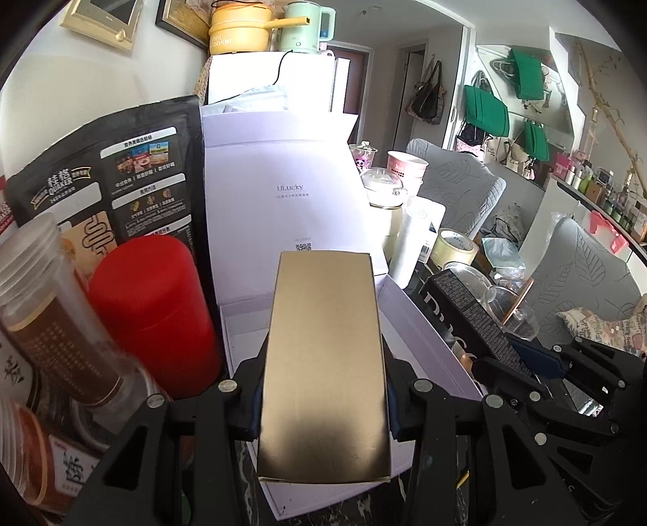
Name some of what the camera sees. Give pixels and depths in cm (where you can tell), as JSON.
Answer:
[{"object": "open white gift box", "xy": [412, 326], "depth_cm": 29.4}, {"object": "red canister", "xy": [154, 316], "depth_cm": 14.5}, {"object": "black box", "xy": [473, 316], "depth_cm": 13.4}, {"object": "black Quaker pouch", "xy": [113, 182]}, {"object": "gold box", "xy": [326, 364], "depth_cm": 8.6}]

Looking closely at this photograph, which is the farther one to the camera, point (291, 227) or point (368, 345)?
point (291, 227)

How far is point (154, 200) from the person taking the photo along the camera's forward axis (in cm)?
21.0

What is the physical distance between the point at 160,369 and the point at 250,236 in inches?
7.03

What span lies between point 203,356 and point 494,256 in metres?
1.850

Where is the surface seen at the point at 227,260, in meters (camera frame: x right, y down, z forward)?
(-0.108, -0.016, 0.269)

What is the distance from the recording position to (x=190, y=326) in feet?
0.591

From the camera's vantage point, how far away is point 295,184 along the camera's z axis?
1.040 ft

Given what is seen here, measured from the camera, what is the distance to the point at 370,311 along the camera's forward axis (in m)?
0.100

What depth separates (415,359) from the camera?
0.290 meters

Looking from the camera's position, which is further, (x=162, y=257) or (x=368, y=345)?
(x=162, y=257)

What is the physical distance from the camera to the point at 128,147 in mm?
165

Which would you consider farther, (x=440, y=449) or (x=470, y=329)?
(x=470, y=329)

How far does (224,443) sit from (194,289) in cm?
15.8

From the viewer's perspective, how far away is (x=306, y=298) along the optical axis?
0.103 meters

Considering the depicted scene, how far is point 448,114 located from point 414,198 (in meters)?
1.664

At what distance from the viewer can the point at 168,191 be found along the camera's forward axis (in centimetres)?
21.6

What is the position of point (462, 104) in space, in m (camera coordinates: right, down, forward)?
(1.053, -1.275, 1.315)
